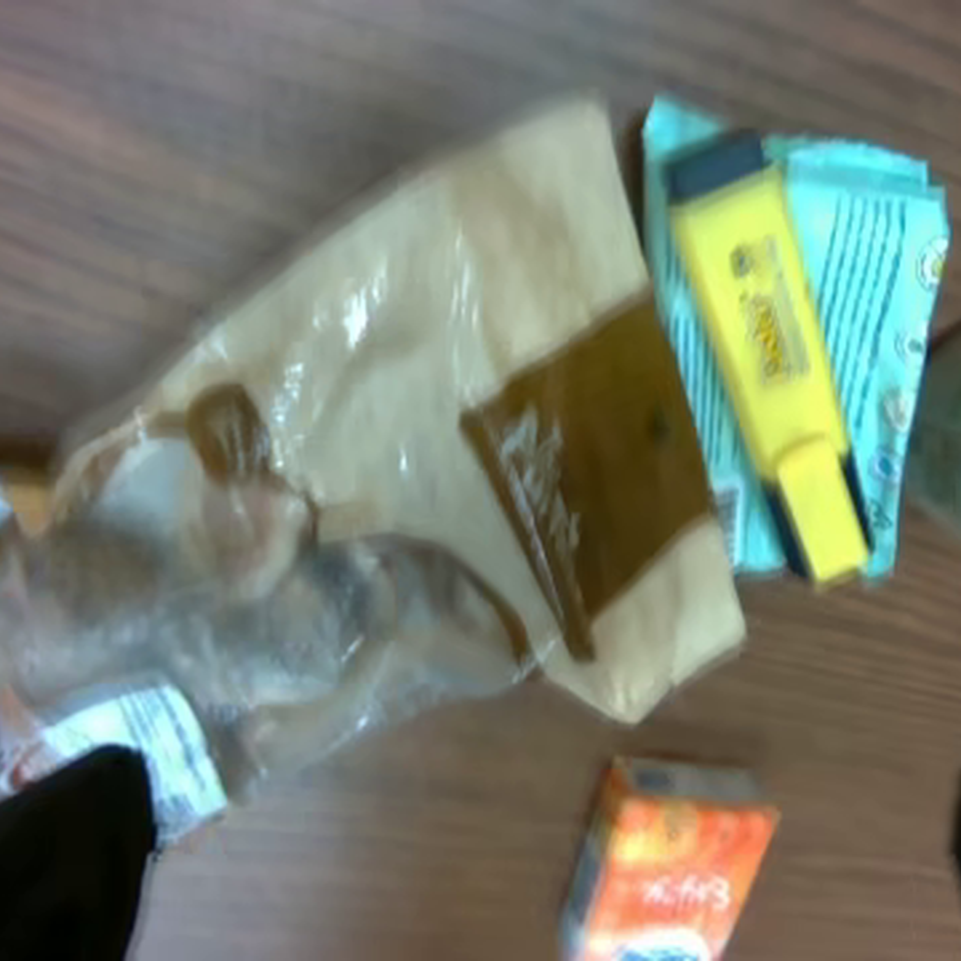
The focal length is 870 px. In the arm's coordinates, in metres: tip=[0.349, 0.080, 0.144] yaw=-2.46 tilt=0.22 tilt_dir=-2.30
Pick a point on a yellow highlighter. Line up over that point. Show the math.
Yellow highlighter: pixel (738, 241)
Where the gripper would land: (460, 459)
Gap right in the picture: about 0.063 m
Gap up in the picture: about 0.044 m
Picture right, in the arm's axes = (cos(yaw), sin(yaw)) = (cos(-2.46), sin(-2.46)) = (-0.777, -0.630)
Picture up, in the arm's axes = (-sin(yaw), cos(yaw)) = (0.630, -0.777)
Move = gap right * picture right + gap up * picture up = 0.063 * (-0.777, -0.630) + 0.044 * (0.630, -0.777) = (-0.021, -0.074) m
Target = tip + move = (0.349, 0.080) + (-0.021, -0.074) = (0.328, 0.006) m
Distance to move = sqrt((-0.021)^2 + (-0.074)^2) = 0.077 m
Lined up already (within 0.02 m)? 0.077 >= 0.02, so no
